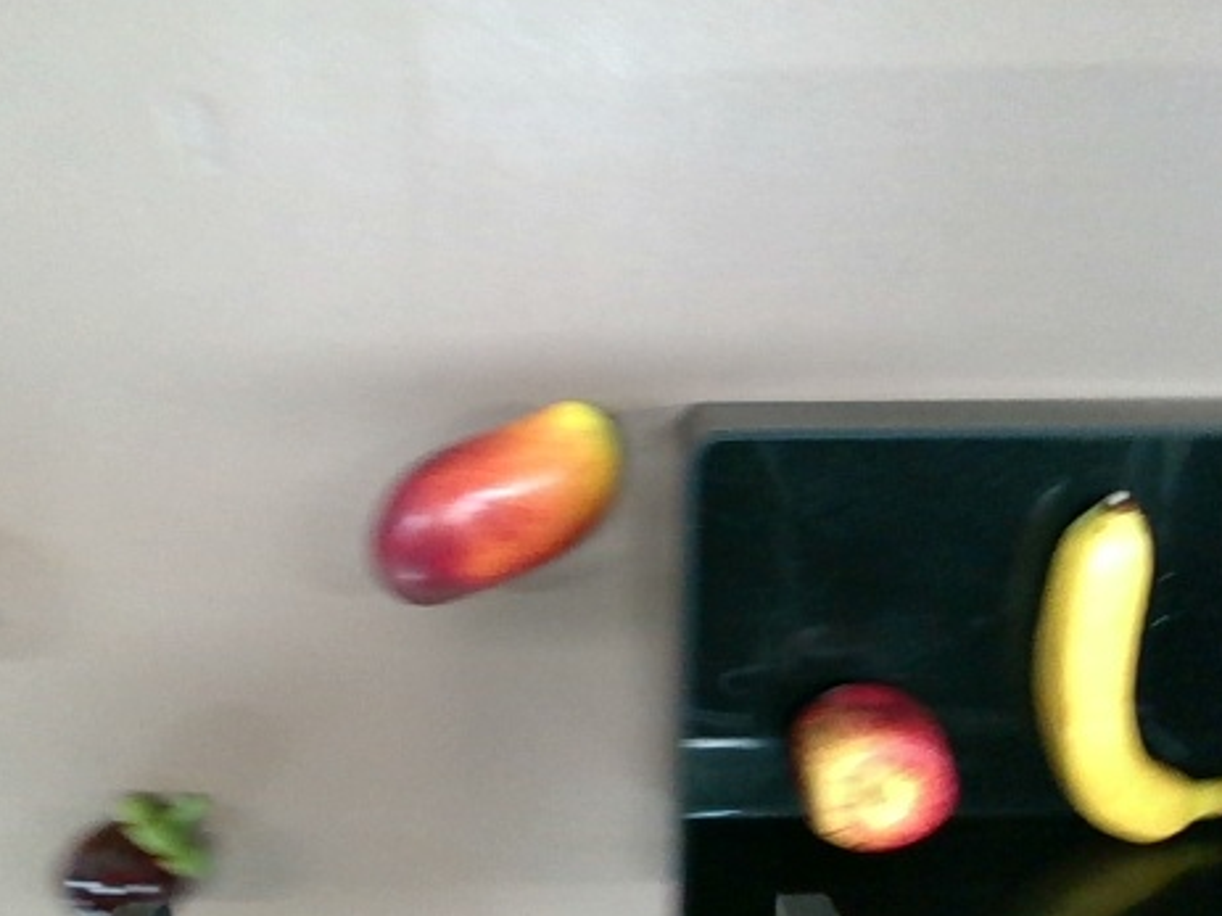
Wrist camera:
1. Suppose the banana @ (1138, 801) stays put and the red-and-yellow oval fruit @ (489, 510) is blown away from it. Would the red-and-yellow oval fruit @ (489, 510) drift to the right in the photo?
No
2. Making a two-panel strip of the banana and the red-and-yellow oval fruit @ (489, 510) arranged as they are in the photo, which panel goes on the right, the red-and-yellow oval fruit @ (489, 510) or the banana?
The banana
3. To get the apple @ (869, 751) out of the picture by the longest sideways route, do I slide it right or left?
Left
